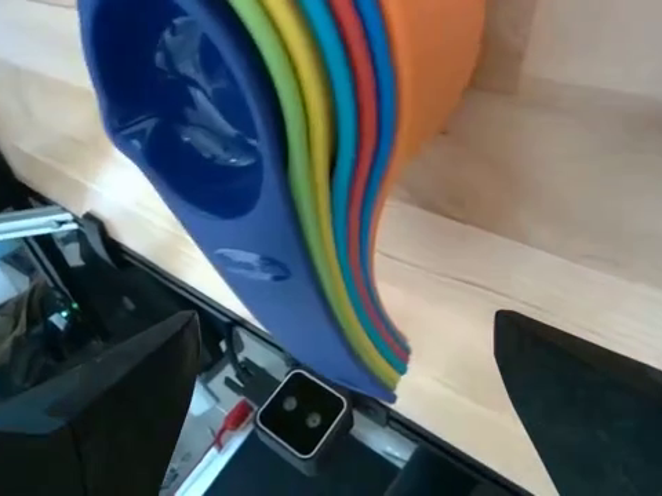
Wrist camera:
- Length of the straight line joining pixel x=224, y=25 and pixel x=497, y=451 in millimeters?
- Roughly 227 mm
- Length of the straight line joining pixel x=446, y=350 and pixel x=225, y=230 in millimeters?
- Roughly 132 mm
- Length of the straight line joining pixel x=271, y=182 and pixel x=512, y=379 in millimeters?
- Roughly 67 mm
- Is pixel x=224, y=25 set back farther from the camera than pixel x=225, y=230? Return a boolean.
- False
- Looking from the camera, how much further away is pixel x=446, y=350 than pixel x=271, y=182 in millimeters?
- Roughly 118 mm
